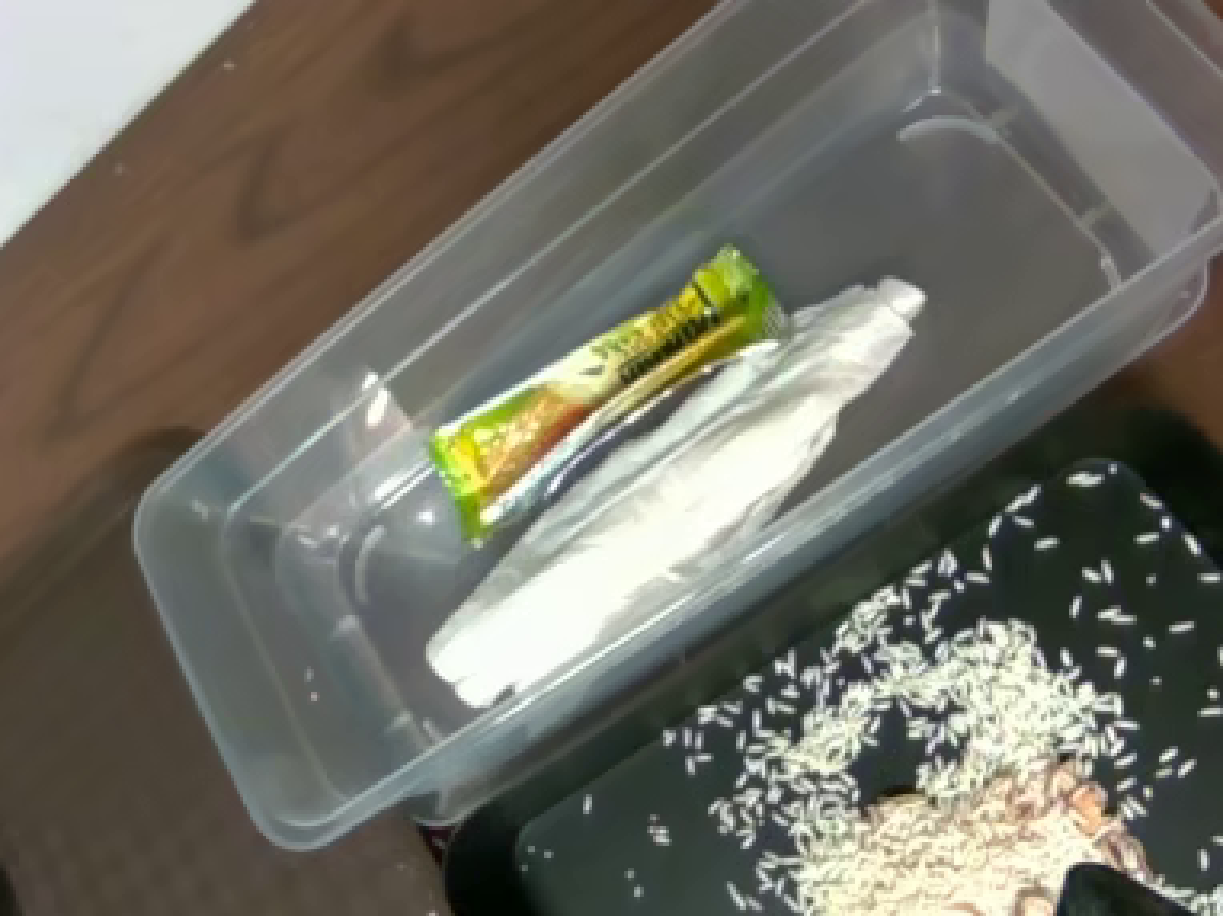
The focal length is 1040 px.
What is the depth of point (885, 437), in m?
0.343
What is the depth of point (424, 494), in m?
0.407
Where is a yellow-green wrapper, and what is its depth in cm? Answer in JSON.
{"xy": [677, 337], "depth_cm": 35.7}
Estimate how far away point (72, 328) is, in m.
0.493
